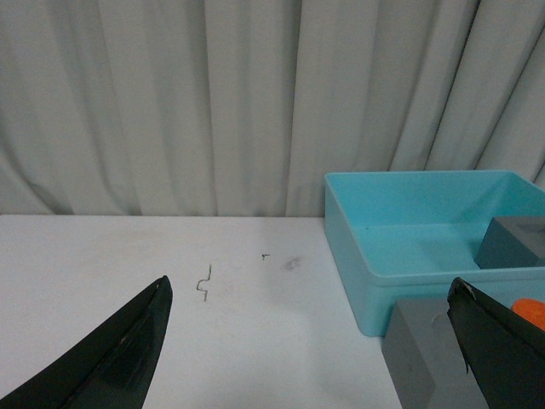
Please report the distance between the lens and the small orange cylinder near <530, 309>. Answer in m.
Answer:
roughly 0.325 meters
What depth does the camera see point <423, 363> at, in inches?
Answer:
roughly 11.0 inches
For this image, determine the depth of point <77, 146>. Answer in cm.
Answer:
roughly 51.4 centimeters
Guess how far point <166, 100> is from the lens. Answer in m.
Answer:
roughly 0.485 meters
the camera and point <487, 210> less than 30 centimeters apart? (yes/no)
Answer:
no
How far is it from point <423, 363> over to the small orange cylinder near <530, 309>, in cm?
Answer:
roughly 13.5 centimeters
